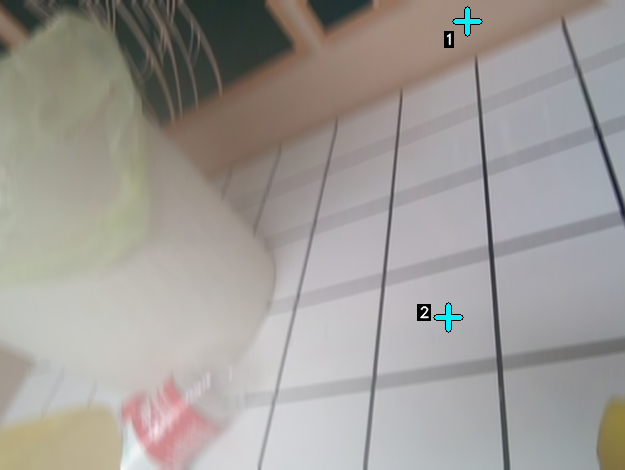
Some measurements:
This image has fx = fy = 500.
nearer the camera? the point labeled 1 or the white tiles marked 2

white tiles marked 2

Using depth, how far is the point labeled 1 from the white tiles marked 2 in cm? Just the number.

36.9

